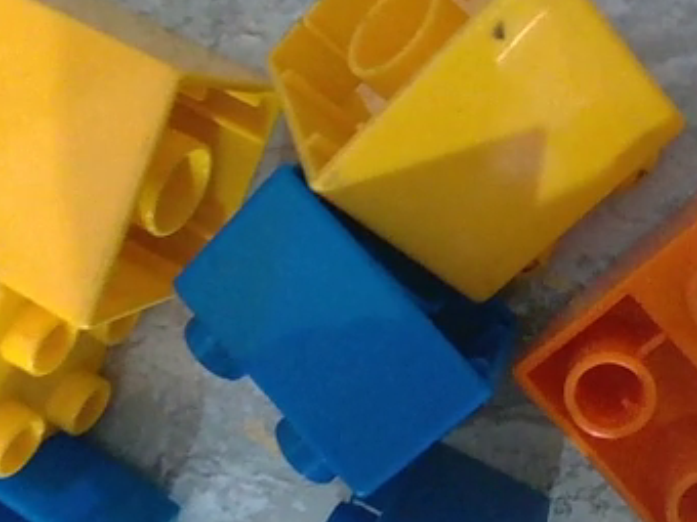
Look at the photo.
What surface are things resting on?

A mottled grey, stone-like surface

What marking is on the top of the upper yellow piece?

It has a small dark speck beside a thin pale line.

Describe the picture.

A close-up of yellow, blue and orange plastic toy bricks lying jumbled together, some tipped to show their hollow undersides.

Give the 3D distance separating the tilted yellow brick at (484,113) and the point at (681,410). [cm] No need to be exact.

Around 4 centimeters.

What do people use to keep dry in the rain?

An umbrella or raincoat

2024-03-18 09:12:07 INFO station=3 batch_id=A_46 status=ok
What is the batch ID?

A_46

